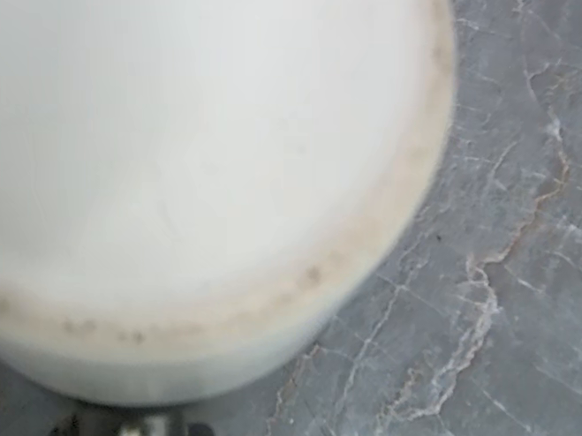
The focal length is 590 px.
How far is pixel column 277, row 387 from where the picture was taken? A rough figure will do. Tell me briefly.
About 0.15m.
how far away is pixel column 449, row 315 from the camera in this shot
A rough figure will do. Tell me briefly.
0.17m, roughly.
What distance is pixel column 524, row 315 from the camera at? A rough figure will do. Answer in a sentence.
I'd estimate 0.17m.
